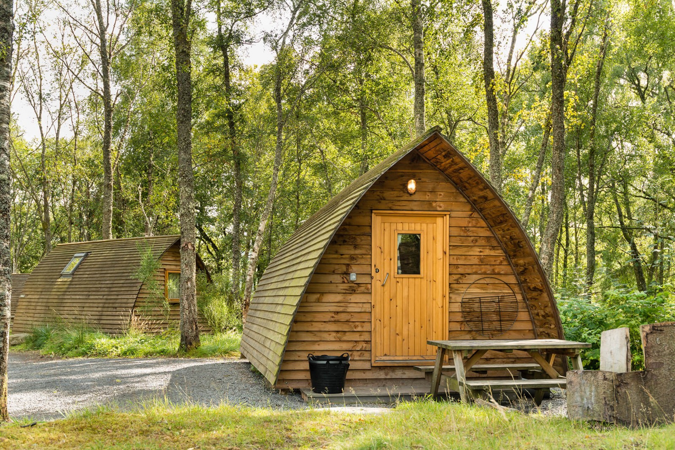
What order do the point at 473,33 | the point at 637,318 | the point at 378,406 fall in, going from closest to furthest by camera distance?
the point at 378,406 < the point at 637,318 < the point at 473,33

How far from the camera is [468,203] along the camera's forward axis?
25.0ft

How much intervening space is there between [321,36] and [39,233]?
31.4m

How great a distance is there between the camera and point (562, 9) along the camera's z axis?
1082 centimetres

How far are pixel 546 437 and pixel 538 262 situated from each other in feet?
12.1

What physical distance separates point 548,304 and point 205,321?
34.3 ft

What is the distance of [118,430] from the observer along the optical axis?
4.34 meters

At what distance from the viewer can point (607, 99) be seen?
23.3 m

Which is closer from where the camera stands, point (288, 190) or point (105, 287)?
point (105, 287)

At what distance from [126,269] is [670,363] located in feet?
44.6

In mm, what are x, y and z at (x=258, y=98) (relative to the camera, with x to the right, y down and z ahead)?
(-3151, -5052, 20547)

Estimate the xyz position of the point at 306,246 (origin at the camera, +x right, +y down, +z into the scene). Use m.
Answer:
(-0.49, 0.33, 7.95)

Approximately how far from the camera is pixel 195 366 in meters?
9.54

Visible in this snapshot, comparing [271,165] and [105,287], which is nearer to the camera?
[105,287]

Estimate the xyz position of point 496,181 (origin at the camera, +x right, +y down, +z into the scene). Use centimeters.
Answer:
(378, -104, 1222)

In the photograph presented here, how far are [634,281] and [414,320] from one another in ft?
68.6

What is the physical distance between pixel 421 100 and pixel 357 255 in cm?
747

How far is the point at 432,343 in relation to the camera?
6562mm

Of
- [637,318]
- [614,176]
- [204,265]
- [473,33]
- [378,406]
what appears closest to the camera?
[378,406]

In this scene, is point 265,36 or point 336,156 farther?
point 336,156

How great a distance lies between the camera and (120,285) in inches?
559

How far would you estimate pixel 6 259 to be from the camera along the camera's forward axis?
476cm

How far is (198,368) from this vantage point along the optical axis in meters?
9.21
